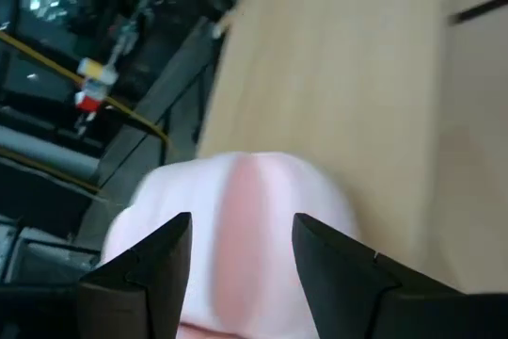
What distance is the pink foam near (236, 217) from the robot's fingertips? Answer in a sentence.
The distance from the fingertips to the pink foam near (236, 217) is 24 mm.

